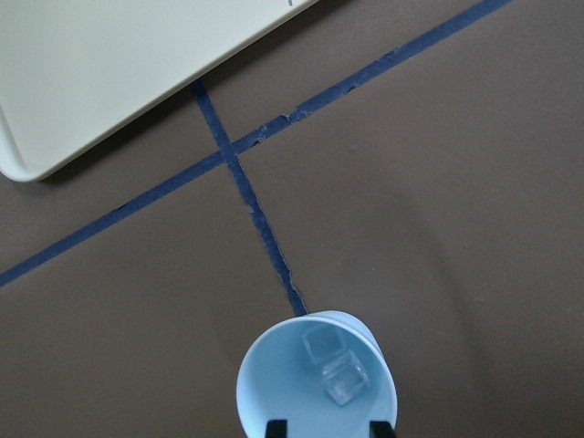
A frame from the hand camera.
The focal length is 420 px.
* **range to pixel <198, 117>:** 31.0 centimeters
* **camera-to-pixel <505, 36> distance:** 26.4 centimeters
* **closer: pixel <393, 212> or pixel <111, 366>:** Pixel <393, 212>
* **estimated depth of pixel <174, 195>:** 31.1 centimeters
